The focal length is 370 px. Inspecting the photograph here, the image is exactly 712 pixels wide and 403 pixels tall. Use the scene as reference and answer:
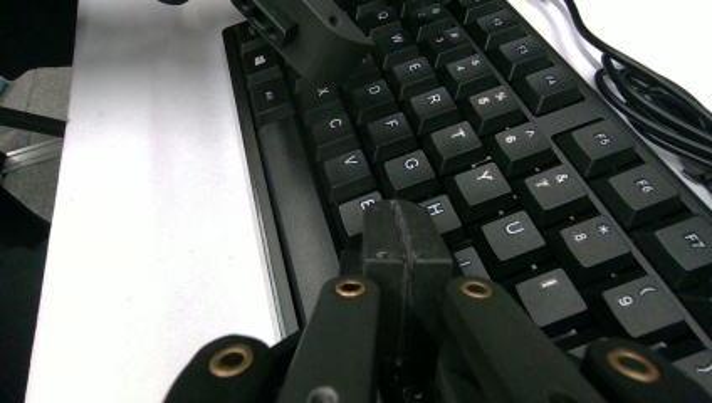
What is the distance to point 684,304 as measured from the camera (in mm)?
94

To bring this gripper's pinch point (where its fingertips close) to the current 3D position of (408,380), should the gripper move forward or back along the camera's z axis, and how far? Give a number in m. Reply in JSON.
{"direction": "back", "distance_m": 0.034}

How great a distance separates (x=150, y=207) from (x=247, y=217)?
1.79 inches

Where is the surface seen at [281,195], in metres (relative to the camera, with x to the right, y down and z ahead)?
(-0.026, -0.002, 0.129)

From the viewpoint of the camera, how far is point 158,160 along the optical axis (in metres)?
0.167

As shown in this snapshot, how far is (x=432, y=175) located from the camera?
4.73 inches

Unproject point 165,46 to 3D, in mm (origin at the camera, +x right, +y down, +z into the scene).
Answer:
(-110, -90, 209)

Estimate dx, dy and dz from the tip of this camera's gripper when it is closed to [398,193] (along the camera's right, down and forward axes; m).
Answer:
(0.005, -0.009, 0.008)

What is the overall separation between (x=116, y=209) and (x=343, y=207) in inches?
4.15

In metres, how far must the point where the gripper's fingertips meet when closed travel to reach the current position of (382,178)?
0.021

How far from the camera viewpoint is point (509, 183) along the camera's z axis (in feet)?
0.390

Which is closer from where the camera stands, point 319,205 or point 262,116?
point 319,205

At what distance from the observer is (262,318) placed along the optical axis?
0.124 metres

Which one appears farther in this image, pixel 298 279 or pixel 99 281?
pixel 99 281

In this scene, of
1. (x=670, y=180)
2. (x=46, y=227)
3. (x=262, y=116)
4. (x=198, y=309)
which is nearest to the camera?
(x=670, y=180)

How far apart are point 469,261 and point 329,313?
0.190 ft

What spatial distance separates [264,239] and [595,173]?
0.360 feet

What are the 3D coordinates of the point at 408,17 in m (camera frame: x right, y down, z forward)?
(0.024, -0.083, 0.163)

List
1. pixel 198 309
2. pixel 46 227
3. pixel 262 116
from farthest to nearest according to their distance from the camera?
pixel 46 227, pixel 262 116, pixel 198 309

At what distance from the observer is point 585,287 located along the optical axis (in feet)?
0.326

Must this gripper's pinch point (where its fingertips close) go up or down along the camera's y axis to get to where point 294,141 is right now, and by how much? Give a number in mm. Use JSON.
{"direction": "up", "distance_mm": 29}

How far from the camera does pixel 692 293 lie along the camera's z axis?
0.093 m

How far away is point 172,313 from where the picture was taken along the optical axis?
0.130m

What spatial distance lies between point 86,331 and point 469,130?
0.507 feet

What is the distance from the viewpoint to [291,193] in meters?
0.129

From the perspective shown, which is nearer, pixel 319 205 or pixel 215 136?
pixel 319 205

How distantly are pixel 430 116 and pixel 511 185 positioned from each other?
0.123 ft
